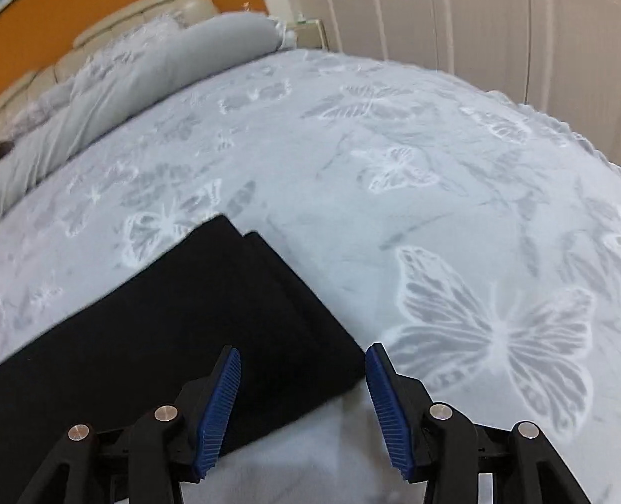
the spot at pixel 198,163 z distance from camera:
0.320 meters
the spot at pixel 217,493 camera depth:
0.105 meters
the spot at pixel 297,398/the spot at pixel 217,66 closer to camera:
the spot at pixel 297,398
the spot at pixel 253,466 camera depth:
0.112 meters
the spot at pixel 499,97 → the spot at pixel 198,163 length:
0.390 meters
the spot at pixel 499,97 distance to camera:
0.319 meters
